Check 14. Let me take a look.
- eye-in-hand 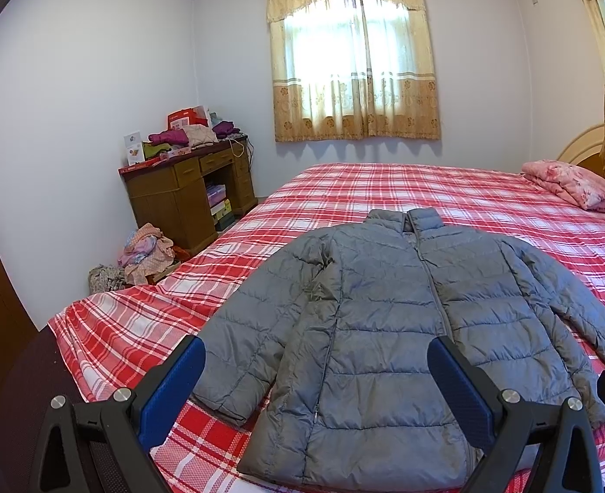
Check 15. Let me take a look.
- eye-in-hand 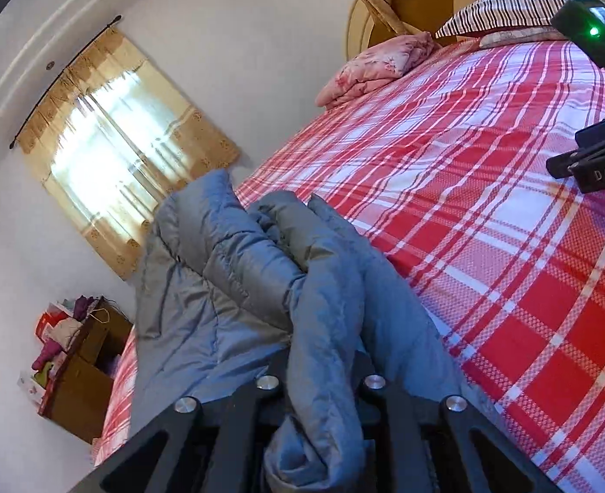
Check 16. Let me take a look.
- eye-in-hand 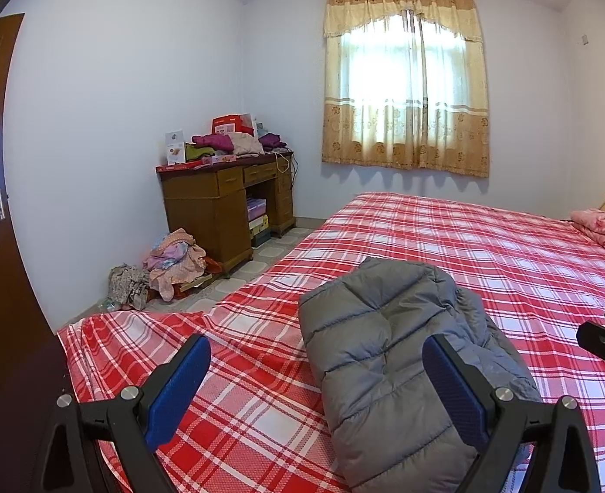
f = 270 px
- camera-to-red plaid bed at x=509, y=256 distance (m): 0.68
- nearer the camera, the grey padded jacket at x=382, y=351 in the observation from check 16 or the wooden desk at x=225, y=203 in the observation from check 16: grey padded jacket
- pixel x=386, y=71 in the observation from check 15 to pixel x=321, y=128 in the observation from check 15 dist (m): 0.37
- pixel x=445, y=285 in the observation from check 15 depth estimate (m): 0.18
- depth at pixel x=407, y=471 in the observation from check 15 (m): 0.04
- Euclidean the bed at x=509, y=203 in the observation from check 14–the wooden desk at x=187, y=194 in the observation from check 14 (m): 1.92
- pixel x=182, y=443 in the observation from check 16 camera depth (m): 0.23
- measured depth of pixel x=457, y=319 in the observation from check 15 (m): 0.15
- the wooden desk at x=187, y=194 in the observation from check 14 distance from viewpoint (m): 1.79
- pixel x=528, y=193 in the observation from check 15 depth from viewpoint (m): 0.17
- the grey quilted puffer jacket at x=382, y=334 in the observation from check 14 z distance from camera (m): 0.35
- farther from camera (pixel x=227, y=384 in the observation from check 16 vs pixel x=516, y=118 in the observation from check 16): pixel x=516, y=118 in the observation from check 16
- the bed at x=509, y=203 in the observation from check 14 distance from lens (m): 0.82
